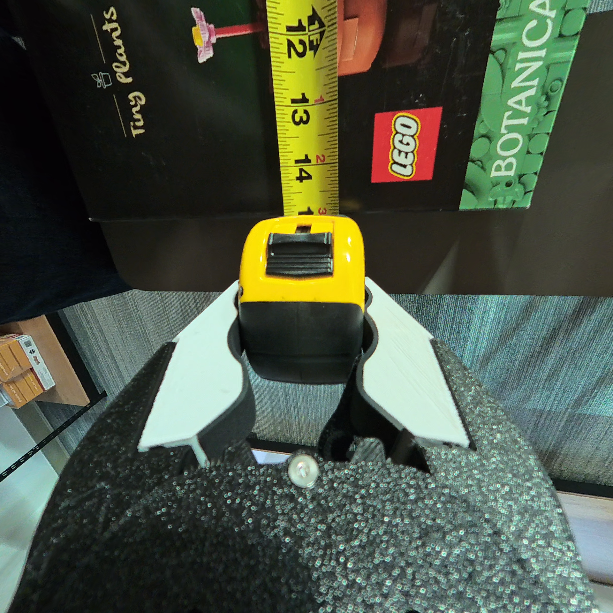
Question: Is the spot at [246, 154] nearer to the point the photo was taken from than the spot at [582, 541]? Format: JSON
Answer: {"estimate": true}

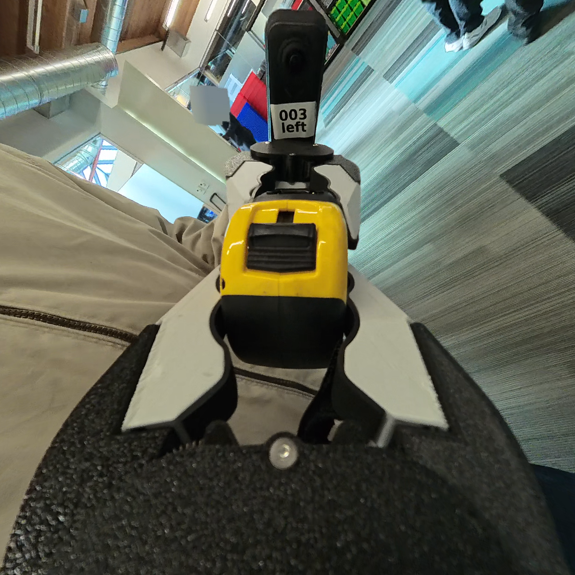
Question: Is the spot at [21, 482] nearer to the point the photo was taken from than the spot at [519, 187]? Format: JSON
Answer: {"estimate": true}

